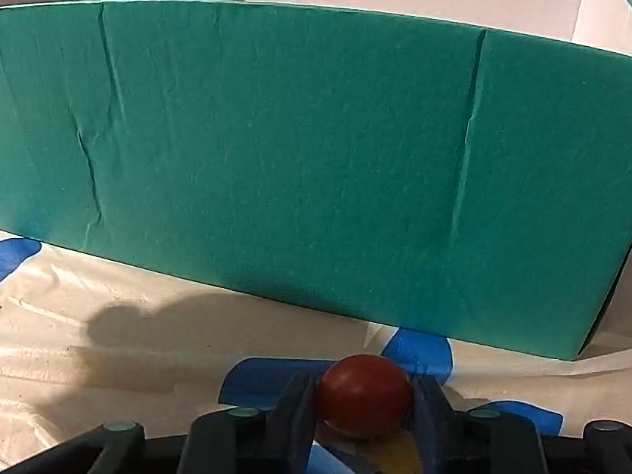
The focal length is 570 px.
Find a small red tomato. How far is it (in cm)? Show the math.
Location: (364, 397)
Edge pixels: (325, 372), (401, 420)
Apparent size = √((401 − 325)² + (420 − 372)²) = 90 px
Real size ≈ 2.2 cm
Distance = focal length × real size / apparent size = 570 × 2.2 / 90 = 13.9 cm
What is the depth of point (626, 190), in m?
0.134
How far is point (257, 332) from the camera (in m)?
0.188
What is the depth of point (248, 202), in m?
0.168
